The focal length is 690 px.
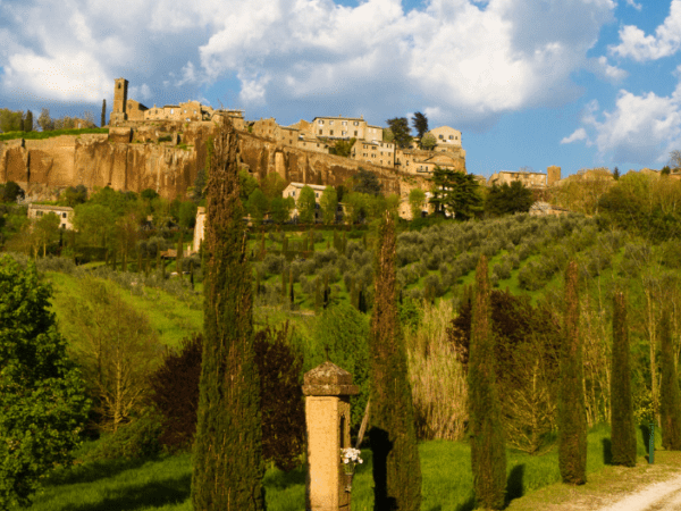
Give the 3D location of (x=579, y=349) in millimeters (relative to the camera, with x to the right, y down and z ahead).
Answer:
(6056, 2354, 18232)

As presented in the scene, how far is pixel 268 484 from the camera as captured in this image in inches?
755

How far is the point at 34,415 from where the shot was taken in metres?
11.9

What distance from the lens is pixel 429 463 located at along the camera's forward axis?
19.8m

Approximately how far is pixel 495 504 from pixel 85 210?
66018 mm

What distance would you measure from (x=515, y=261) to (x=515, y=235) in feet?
24.1

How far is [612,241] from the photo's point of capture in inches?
2033

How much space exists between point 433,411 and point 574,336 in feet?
26.8

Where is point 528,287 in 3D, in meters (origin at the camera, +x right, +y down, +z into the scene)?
(11.71, 1.96, 44.40)

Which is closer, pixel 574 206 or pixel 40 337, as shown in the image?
pixel 40 337

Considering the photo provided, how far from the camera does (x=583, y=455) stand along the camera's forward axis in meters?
17.3

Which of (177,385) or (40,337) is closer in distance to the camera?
(40,337)

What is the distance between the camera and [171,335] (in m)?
31.4

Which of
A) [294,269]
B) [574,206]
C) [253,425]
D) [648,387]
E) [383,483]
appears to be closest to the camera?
[253,425]

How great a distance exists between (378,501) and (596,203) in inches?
2619

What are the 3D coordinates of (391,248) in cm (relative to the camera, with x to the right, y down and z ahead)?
(83, -13, 1171)

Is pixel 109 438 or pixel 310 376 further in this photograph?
pixel 109 438

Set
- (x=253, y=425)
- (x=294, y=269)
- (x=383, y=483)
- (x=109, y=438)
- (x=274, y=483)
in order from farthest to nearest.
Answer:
(x=294, y=269)
(x=109, y=438)
(x=274, y=483)
(x=383, y=483)
(x=253, y=425)

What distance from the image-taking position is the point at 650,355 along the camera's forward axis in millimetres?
27725

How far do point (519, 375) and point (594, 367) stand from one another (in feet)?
19.4

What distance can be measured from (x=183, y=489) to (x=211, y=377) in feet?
39.9

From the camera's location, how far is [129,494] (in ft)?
58.6

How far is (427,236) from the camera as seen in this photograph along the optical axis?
61.9 metres
